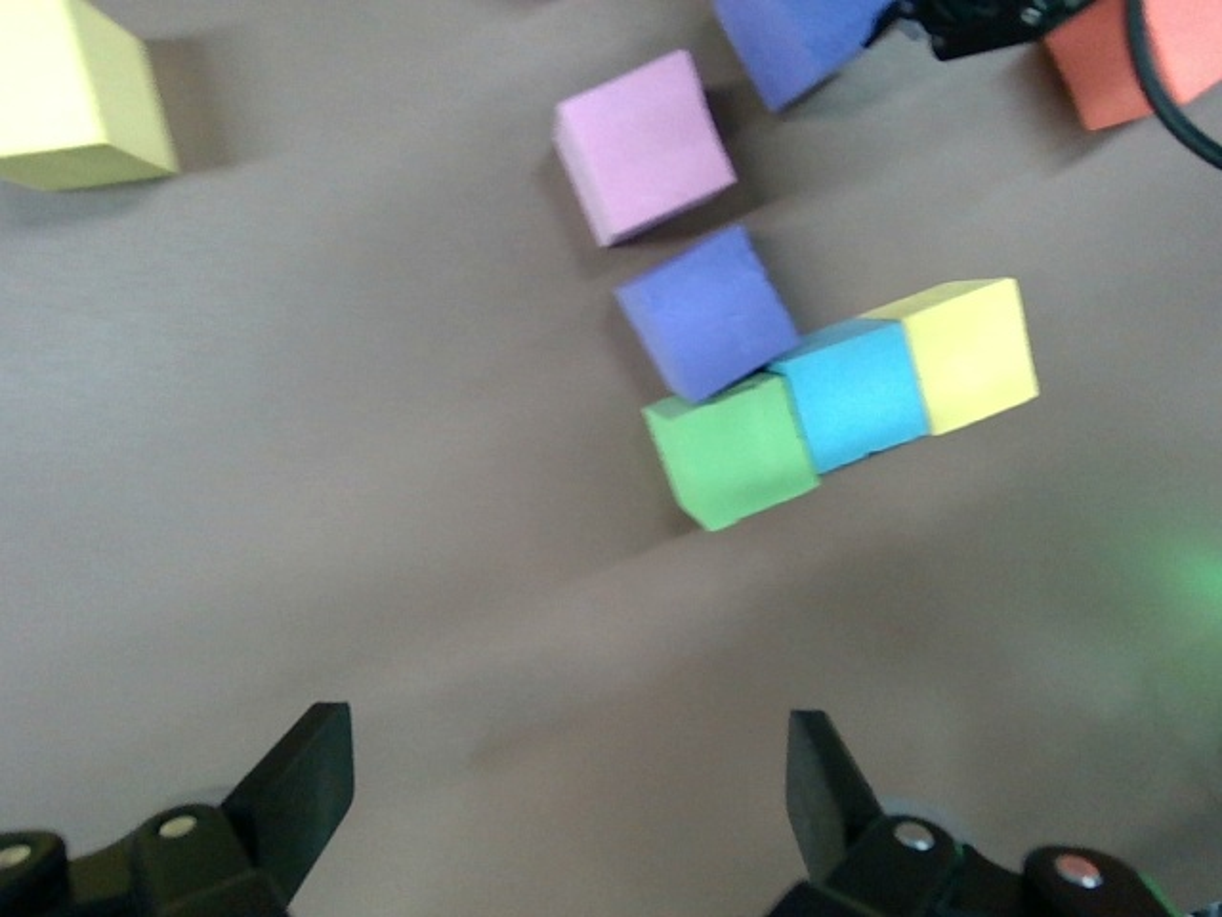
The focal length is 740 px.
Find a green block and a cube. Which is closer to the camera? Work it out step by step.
Green block: pixel (736, 459), depth ≈ 35.8 cm
Cube: pixel (642, 153), depth ≈ 32.2 cm
Compare the depths: 32.2 < 35.8
Closer: cube
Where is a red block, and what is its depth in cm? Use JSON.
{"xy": [1089, 46], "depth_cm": 37.3}
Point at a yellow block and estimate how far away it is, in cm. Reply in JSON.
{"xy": [83, 123], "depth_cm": 29.4}
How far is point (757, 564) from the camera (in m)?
0.433
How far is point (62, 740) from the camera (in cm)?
40.6
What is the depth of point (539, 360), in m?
0.396
